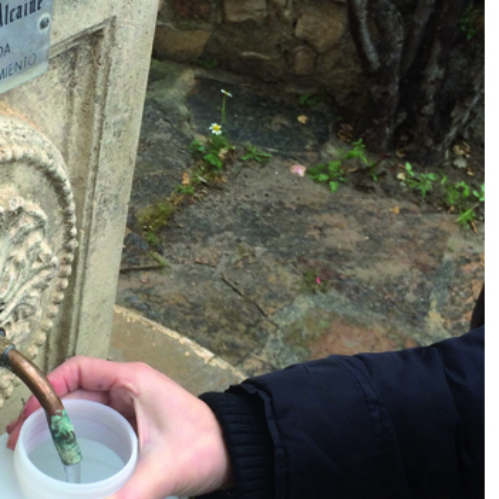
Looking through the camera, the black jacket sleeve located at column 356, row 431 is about 40.5 inches away.
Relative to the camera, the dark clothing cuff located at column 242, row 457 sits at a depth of 40.1 inches.
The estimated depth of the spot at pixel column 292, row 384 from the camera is 41.0 inches.
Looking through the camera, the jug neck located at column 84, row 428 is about 40.6 inches away.
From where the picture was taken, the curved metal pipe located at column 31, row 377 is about 38.1 inches away.
